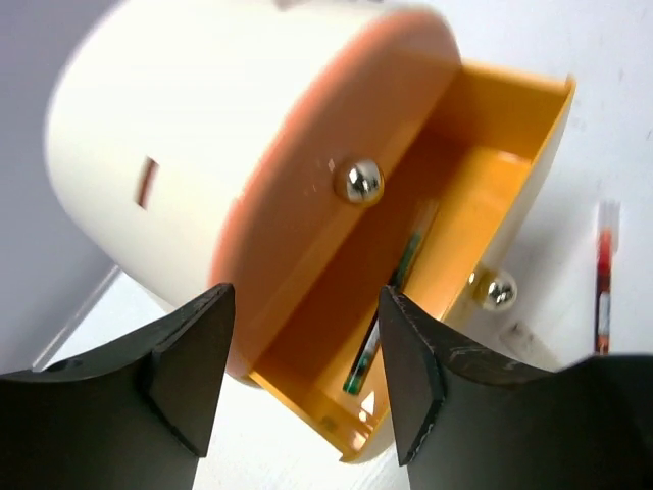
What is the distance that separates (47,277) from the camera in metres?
0.46

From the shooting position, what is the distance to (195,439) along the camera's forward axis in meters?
0.11

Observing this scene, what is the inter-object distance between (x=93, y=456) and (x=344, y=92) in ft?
0.50

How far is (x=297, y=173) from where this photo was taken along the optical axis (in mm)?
166

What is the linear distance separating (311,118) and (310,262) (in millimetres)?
73

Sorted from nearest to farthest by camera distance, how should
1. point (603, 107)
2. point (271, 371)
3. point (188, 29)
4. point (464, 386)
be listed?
point (464, 386), point (188, 29), point (271, 371), point (603, 107)

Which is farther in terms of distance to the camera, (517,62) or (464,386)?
(517,62)

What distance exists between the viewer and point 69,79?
223mm

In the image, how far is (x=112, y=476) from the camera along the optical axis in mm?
70

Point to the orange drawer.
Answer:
(307, 193)

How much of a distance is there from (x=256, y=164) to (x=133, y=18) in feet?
0.46

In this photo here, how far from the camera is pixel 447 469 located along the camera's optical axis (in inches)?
2.92

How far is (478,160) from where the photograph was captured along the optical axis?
0.28 m

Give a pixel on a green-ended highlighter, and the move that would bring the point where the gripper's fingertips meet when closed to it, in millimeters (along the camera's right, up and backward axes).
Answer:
(356,373), offset (29, -62, -106)

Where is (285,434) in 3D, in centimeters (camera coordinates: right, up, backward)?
(-3.0, -16.7, -36.0)

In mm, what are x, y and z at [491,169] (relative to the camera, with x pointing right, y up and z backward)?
(120, 55, -278)

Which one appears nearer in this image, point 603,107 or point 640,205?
point 640,205

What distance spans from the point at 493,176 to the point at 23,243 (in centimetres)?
46.2

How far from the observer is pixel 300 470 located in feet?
1.13
